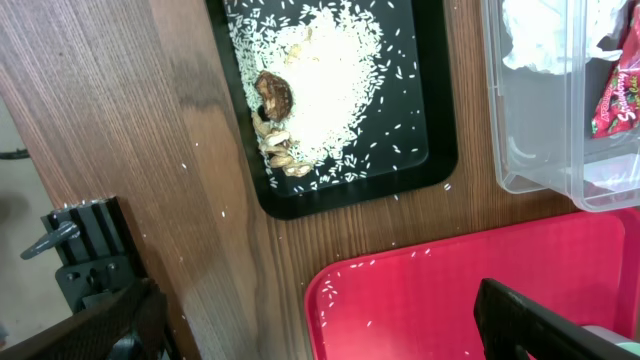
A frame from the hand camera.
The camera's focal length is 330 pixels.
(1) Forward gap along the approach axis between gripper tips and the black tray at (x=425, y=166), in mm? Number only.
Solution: 241
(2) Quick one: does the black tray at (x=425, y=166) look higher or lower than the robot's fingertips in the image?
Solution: higher
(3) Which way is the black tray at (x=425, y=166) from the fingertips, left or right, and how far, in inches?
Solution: right 4
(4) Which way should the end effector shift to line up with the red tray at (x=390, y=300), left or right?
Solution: right
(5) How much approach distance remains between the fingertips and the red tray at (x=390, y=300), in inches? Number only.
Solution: 8
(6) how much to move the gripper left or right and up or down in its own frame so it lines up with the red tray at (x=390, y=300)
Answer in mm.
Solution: right 82 and down 221
